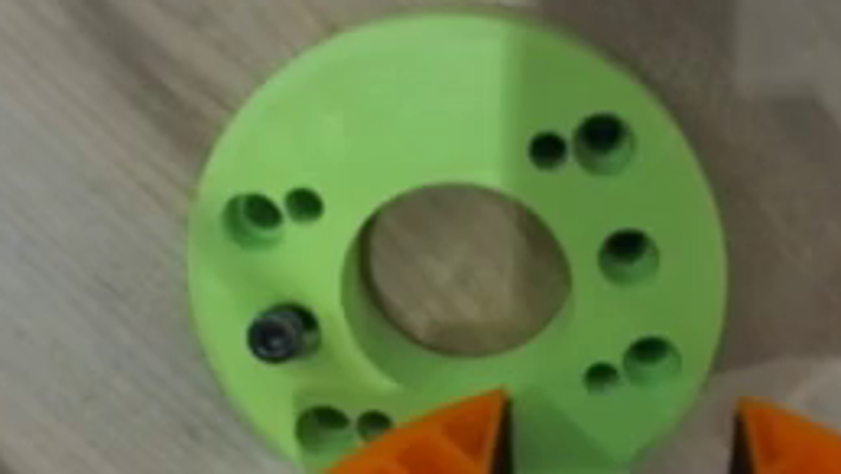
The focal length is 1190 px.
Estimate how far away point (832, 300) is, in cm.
21.3
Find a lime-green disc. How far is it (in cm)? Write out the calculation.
Location: (443, 95)
Edges: (199, 195), (723, 310)
Size in the image = √((723 − 199)² + (310 − 195)²) = 536 px
Real size ≈ 8.4 cm
Distance = focal length × real size / size in the image = 1190 × 8.4 / 536 = 18.6 cm
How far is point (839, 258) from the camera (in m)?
0.209
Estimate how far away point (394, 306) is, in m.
0.210
